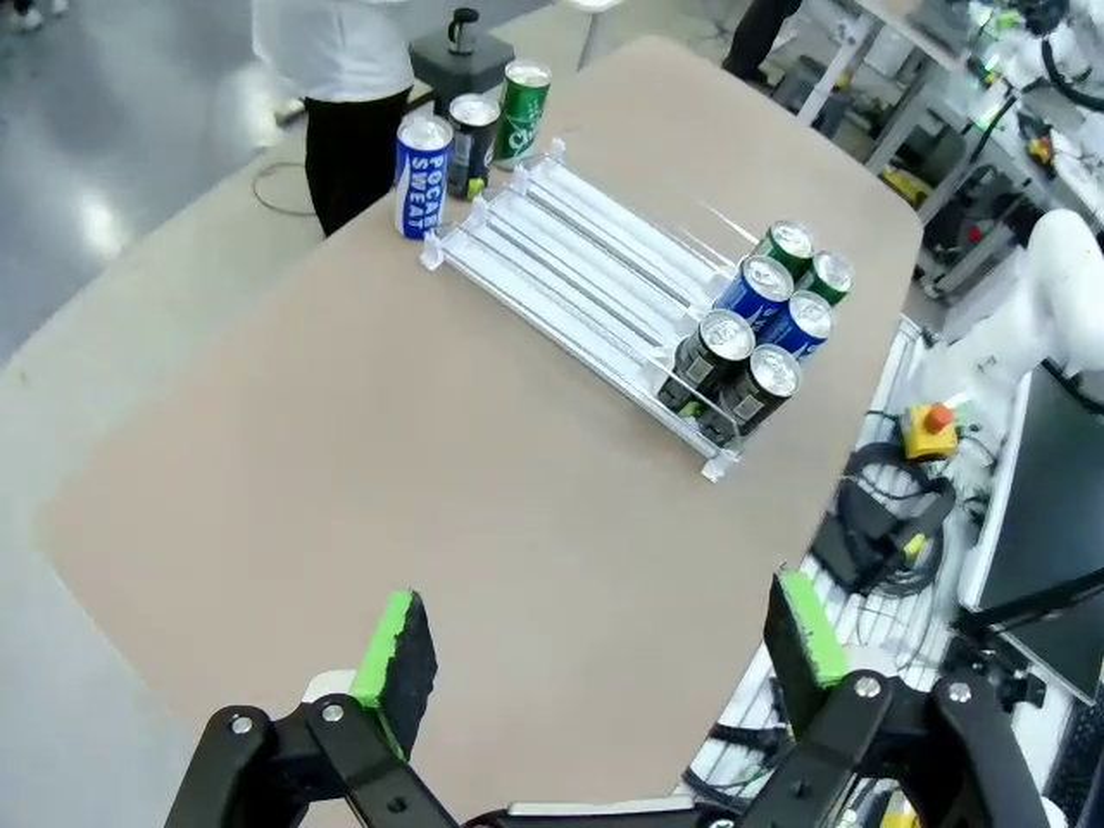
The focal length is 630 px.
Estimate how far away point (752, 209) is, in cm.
79.6
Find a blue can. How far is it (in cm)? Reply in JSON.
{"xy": [761, 288], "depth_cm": 53.3}
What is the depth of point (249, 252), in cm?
160.7
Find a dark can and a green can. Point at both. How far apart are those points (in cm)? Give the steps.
Dark can: pixel (721, 344), depth ≈ 51.4 cm
Green can: pixel (526, 85), depth ≈ 60.6 cm
Gap in the image plane ≈ 34.1 cm
Depth gap = 60.6 - 51.4 = 9.2 cm
Total distance = √(gap in the image plane² + depth gap²) = √(34.1² + 9.2²) = 35.3 cm
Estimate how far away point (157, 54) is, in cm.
191.9
